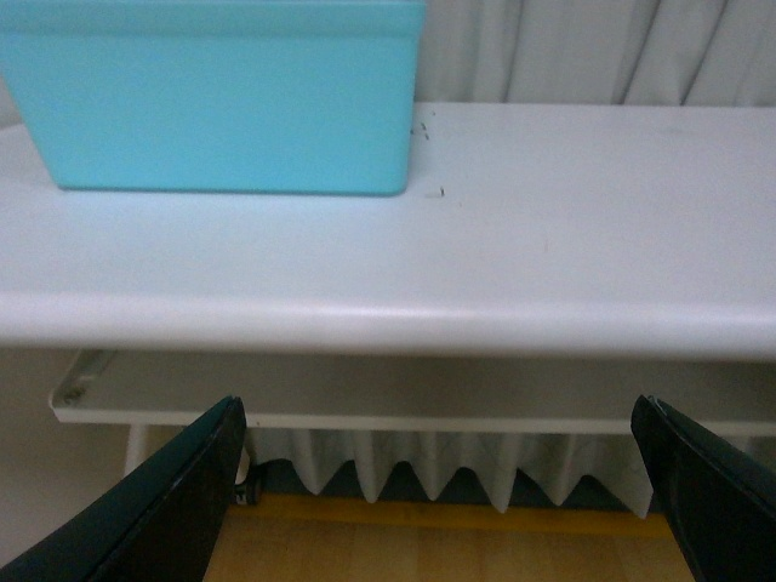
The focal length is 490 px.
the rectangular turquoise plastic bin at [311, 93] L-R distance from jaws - 0.06 meters to the left.
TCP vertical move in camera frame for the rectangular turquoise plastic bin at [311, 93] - Up.
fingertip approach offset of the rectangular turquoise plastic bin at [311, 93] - 0.25 meters.
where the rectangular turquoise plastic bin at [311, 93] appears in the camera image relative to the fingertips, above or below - Above.
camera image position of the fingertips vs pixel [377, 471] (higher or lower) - Higher.
